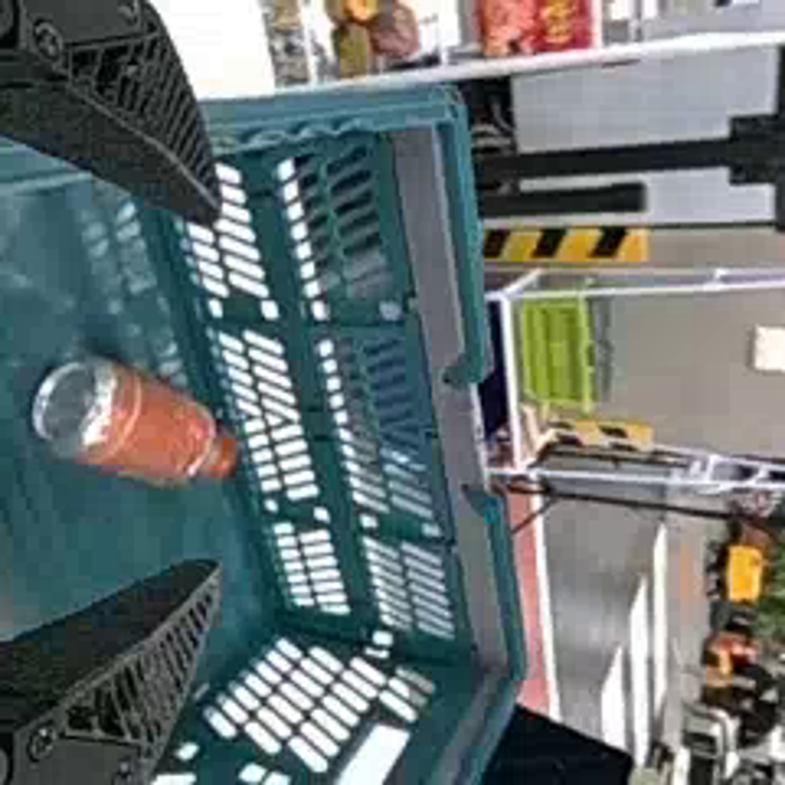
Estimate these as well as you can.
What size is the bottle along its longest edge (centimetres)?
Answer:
13.9 centimeters
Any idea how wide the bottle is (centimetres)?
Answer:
6.4 centimeters
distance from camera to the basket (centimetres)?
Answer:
46.5 centimeters
